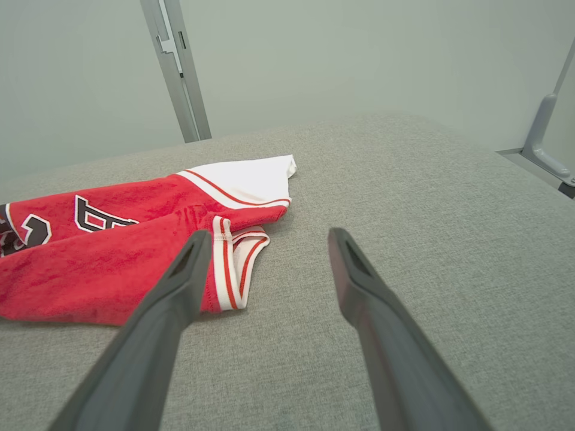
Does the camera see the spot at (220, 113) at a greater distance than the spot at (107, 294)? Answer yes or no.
yes
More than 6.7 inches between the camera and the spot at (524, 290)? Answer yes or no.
yes
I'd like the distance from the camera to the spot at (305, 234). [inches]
The camera's distance to the spot at (305, 234) comes out to 10.8 inches.
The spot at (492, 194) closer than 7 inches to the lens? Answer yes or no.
no
